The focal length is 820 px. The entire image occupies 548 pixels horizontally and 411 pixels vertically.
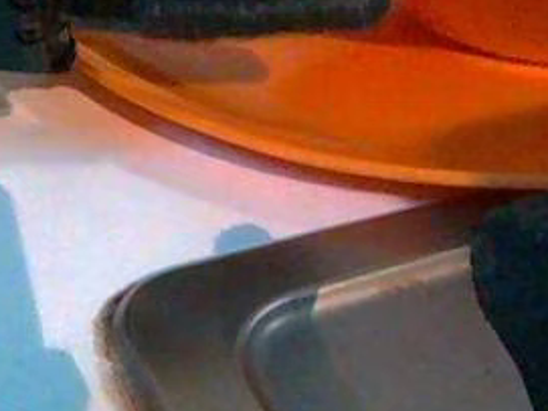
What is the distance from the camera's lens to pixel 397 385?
16.1 centimetres

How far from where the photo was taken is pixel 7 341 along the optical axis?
16.5 cm

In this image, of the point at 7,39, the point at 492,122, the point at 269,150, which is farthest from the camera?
the point at 492,122

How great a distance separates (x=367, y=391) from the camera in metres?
0.159

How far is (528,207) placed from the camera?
0.327ft

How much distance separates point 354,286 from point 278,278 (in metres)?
0.017

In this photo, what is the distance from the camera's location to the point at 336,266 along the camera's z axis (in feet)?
0.615

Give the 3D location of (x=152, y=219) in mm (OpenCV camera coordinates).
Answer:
(-31, 3, 201)

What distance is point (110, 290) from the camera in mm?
179

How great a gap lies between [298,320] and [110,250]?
1.94 inches

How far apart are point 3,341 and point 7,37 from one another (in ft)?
0.220

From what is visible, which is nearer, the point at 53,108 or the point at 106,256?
the point at 106,256

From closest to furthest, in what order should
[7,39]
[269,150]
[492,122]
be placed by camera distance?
[7,39] < [269,150] < [492,122]

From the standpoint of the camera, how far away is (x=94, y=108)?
24.0 centimetres

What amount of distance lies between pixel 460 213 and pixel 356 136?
3.6cm

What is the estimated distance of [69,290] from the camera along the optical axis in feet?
0.586

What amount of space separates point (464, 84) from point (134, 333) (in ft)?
0.464

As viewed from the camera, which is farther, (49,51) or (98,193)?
(98,193)

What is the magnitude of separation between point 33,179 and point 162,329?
7.1cm

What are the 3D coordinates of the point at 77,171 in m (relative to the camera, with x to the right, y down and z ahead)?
(-0.054, -0.009, 0.216)

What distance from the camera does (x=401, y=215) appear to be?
20.3cm

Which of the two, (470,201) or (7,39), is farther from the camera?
(470,201)

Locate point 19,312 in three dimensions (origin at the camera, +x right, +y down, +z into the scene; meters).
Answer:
(-0.056, 0.023, 0.172)
